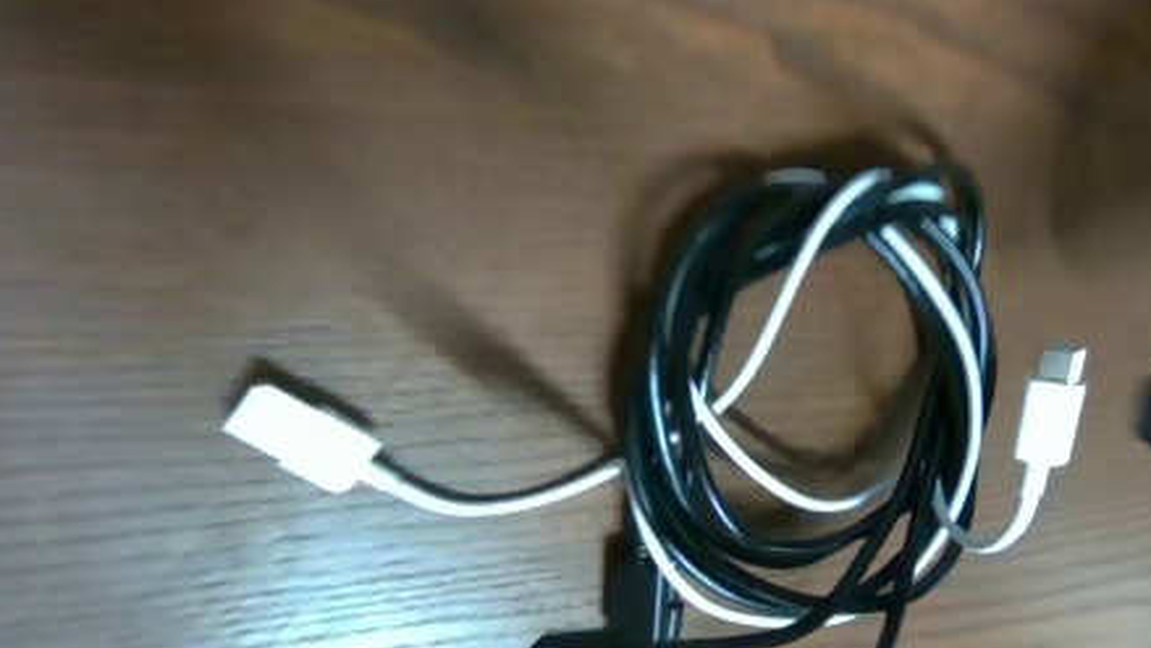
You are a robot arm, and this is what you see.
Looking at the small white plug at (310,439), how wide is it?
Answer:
1.4 cm
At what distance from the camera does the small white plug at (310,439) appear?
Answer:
17.6 cm
